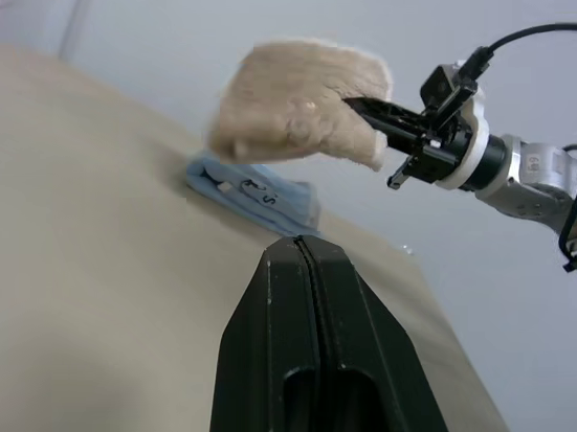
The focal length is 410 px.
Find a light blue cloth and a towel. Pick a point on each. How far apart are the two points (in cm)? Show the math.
Light blue cloth: pixel (250, 186), depth ≈ 42.9 cm
Towel: pixel (300, 99), depth ≈ 28.8 cm
Difference in the image plane ≈ 6.2 cm
Depth difference = 42.9 − 28.8 = 14.1 cm
Distance = √(difference in the image plane² + depth difference²) = √(6.2² + 14.1²) = 15.4 cm
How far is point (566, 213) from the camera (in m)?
0.323
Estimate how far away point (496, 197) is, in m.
0.329
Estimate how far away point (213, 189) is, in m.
0.433
